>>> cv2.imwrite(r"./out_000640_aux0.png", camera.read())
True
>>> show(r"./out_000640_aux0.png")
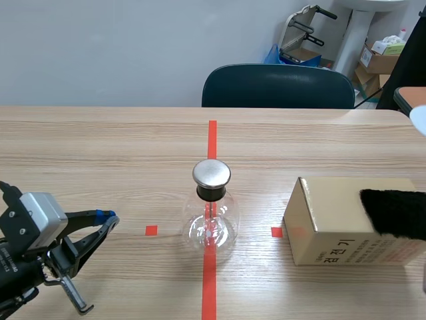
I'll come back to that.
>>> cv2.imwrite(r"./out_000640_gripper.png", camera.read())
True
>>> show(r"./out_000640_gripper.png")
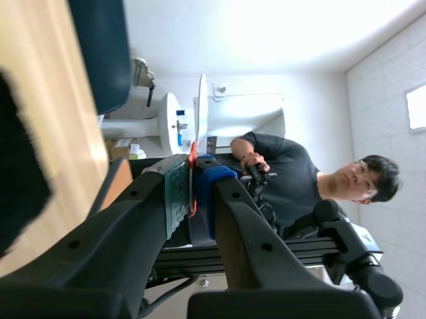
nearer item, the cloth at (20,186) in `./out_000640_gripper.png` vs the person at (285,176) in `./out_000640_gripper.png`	the cloth
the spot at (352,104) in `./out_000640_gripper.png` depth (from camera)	260.6 cm
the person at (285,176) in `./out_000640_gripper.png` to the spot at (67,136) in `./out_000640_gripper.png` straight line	94.2 cm
